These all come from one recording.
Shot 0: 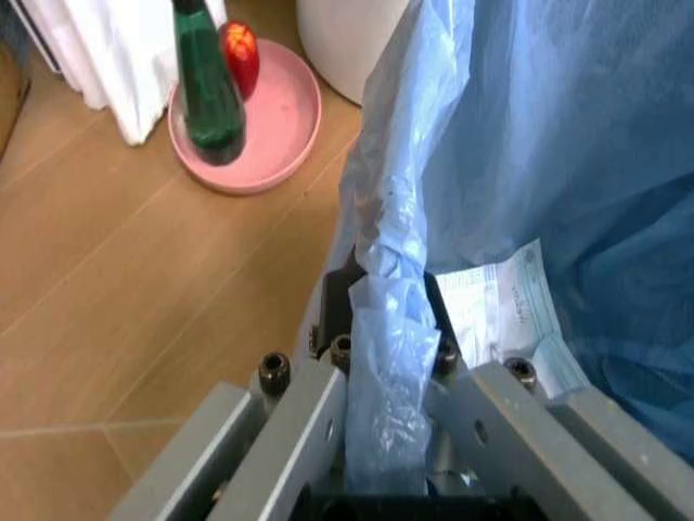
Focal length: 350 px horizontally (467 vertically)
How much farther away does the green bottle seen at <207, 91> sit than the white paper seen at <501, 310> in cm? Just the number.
16.6
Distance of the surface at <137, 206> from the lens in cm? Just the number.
44.6
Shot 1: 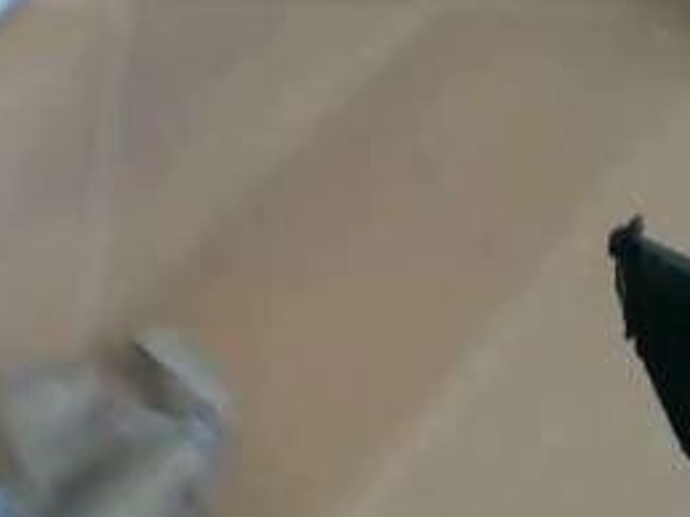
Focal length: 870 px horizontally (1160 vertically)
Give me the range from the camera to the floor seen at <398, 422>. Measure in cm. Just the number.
43.8
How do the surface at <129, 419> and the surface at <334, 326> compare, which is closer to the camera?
surface at <129, 419>
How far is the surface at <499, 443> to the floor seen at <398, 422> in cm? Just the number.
4.8
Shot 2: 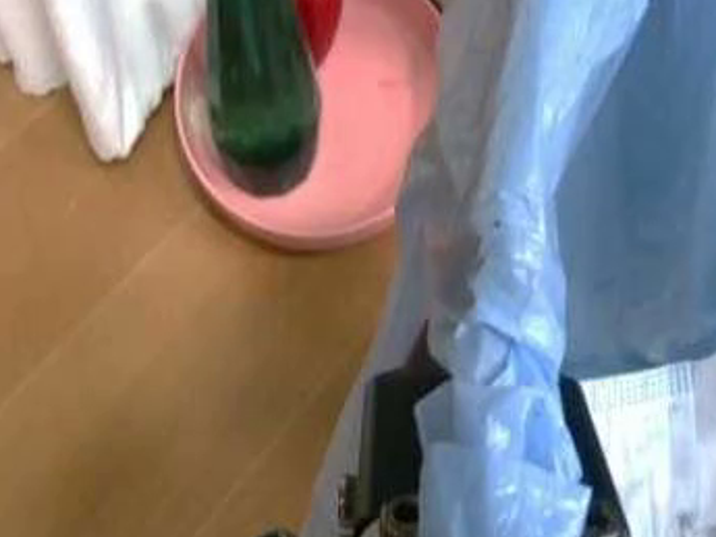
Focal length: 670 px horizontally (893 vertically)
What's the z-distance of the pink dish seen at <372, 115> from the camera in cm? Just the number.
51.5
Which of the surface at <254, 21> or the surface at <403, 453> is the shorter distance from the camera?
surface at <403, 453>
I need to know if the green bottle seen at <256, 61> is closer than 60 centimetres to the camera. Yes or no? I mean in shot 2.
Yes
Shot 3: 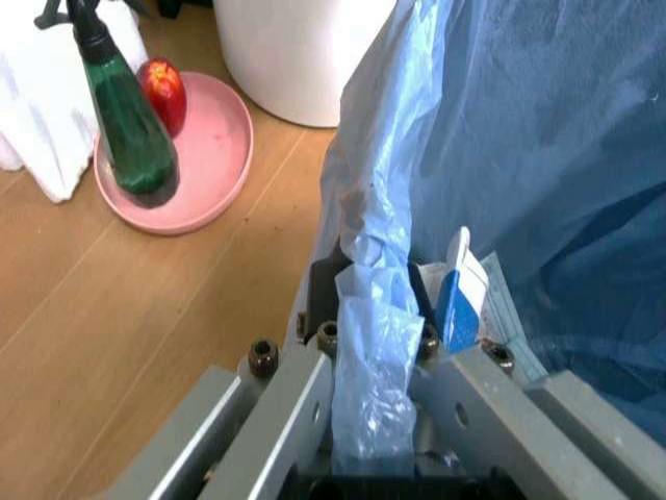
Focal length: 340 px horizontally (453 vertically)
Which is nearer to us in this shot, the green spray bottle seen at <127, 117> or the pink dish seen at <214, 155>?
green spray bottle
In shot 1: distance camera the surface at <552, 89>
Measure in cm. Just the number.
55.6
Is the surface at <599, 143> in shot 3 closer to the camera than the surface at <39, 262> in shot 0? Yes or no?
Yes
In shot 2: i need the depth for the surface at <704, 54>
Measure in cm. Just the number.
18.0
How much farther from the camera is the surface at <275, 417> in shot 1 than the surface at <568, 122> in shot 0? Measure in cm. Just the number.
24.5
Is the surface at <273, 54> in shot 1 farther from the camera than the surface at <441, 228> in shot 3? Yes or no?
Yes
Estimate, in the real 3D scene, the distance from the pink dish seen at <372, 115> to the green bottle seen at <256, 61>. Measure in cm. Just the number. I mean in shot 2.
11.5
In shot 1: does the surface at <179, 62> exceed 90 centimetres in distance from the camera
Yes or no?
No
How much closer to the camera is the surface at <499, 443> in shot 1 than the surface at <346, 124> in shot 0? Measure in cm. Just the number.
8.9
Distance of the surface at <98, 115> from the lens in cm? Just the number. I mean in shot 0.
48.6
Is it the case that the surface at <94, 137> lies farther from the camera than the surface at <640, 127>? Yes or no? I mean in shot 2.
Yes
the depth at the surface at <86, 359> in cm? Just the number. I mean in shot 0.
37.9
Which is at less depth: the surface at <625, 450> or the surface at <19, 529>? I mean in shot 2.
surface at <625, 450>
